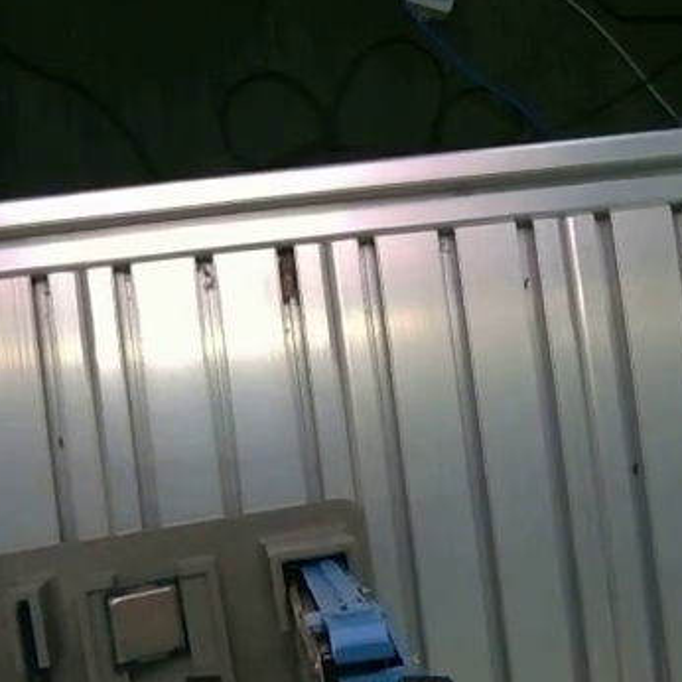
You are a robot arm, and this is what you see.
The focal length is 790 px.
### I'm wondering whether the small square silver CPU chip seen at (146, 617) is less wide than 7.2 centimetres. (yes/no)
yes

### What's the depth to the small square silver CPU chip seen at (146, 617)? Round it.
36 centimetres

